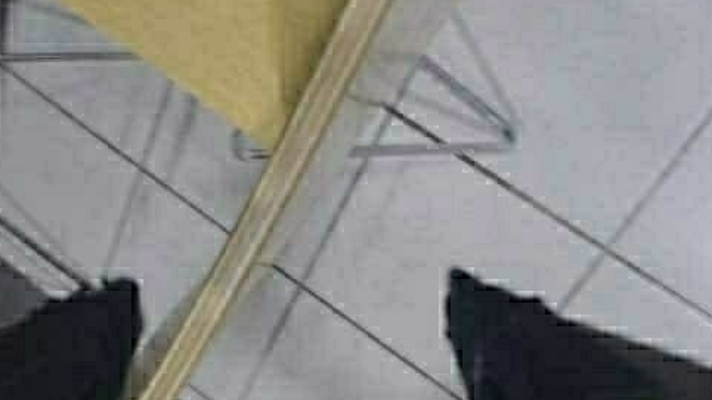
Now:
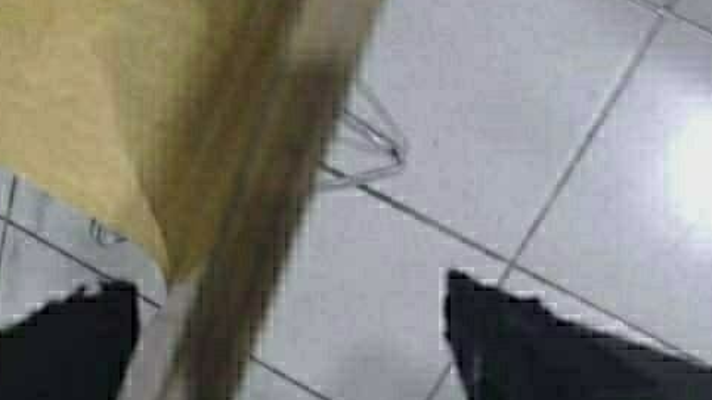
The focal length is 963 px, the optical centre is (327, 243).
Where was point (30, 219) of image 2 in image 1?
[162, 166]
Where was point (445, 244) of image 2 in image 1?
[542, 223]
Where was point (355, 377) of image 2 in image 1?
[443, 346]
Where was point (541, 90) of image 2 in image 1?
[654, 85]
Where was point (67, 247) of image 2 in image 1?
[192, 196]
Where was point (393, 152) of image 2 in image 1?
[506, 132]
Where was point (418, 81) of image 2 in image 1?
[539, 68]
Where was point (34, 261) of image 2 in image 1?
[160, 207]
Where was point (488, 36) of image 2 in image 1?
[609, 30]
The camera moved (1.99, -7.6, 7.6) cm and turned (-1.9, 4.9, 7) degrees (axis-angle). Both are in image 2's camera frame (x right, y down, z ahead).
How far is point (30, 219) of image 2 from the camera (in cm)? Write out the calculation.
Match in image 1: (162, 166)
Lens distortion: small
Without the rotation = (162, 166) rotated by (1.9, -4.9, -7) degrees = (65, 158)
Shift in y = 158 - 219 = -61 px
Pixels from centre = 158 - 243 = -85 px
Depth = (focal length * move down - pixels from centre * move ahead) / shift = (963 * (-7.6) - (-85) * 7.6) / (-61) = (-7318.8 - (-646)) / (-61) = -6672.8 / (-61) = 109.4 cm
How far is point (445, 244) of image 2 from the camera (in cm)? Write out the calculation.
Match in image 1: (542, 223)
Lens distortion: small
Without the rotation = (542, 223) rotated by (1.9, -4.9, -7) degrees = (452, 171)
Shift in y = 171 - 244 = -73 px
Pixels from centre = 171 - 243 = -72 px
Depth = (focal length * move down - pixels from centre * move ahead) / shift = (963 * (-7.6) - (-72) * 7.6) / (-73) = (-7318.8 - (-547.2)) / (-73) = -6771.6 / (-73) = 92.8 cm
